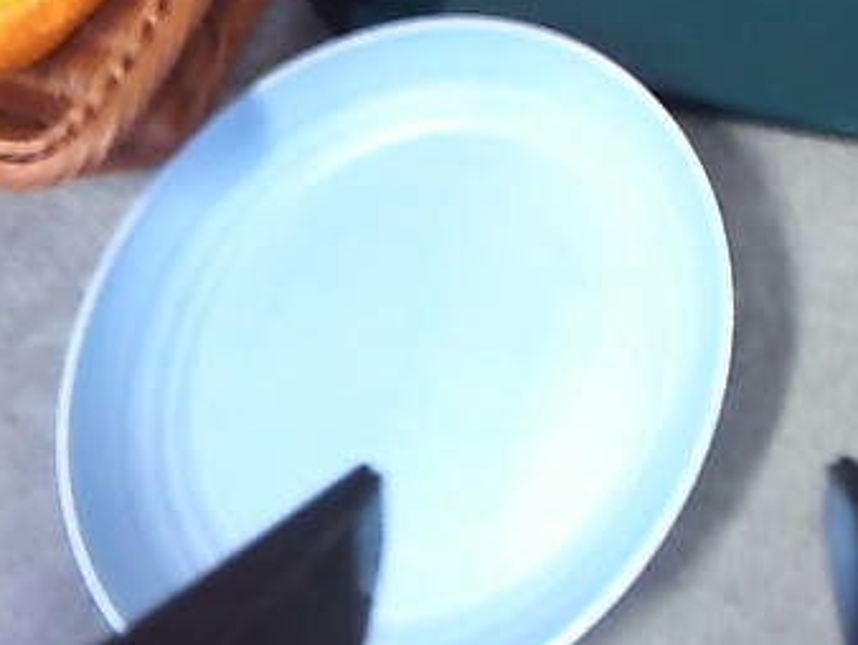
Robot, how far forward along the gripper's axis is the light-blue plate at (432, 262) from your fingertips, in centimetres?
approx. 21.3 centimetres
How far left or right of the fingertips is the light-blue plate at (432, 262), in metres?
left 0.051 metres
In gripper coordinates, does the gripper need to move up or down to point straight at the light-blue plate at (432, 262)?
down
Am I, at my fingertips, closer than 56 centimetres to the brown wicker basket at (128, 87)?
yes
